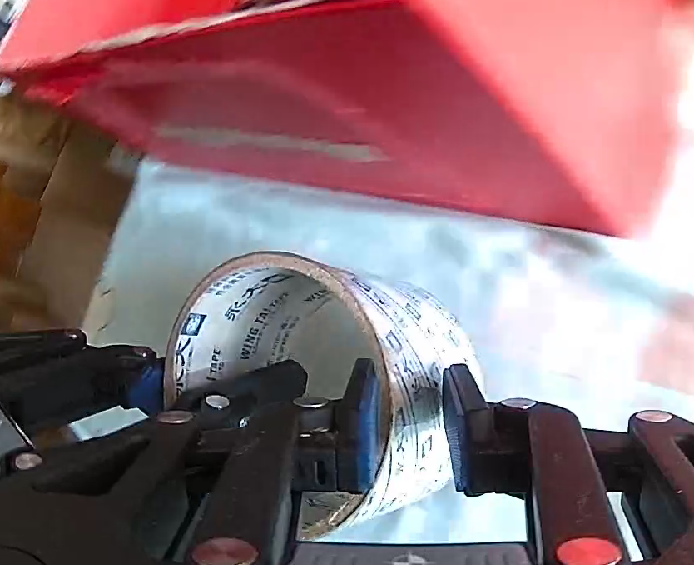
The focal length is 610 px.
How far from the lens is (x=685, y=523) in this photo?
0.061 meters

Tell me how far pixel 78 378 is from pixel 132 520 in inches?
5.18

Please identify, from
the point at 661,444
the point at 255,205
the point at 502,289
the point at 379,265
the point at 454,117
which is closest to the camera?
the point at 661,444

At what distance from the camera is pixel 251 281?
16.7 cm

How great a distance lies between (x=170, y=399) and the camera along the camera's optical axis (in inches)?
6.94

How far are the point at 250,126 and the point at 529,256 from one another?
10.9 centimetres

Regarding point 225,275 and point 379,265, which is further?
point 379,265

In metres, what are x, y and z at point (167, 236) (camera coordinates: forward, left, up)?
(0.358, 0.107, 0.026)

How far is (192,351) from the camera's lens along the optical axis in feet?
0.562

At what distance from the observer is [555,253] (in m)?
0.203

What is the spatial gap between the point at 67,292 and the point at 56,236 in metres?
0.313

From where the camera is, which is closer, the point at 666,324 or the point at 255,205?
the point at 666,324

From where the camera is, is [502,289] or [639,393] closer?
[639,393]

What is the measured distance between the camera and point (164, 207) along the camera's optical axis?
0.371 m

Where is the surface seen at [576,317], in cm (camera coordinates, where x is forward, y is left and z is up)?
(19.4, -7.5, -1.2)

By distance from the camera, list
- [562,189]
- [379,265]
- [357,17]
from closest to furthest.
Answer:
[357,17] < [562,189] < [379,265]

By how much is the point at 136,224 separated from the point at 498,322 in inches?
10.36

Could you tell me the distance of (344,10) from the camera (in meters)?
0.109

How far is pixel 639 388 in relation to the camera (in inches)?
6.88

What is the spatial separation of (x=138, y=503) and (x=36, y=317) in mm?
2314

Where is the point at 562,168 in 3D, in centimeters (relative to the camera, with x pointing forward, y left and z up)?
(15.2, -5.6, 2.9)

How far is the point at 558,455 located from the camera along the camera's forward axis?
7.9cm

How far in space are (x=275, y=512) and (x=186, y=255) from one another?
0.947ft
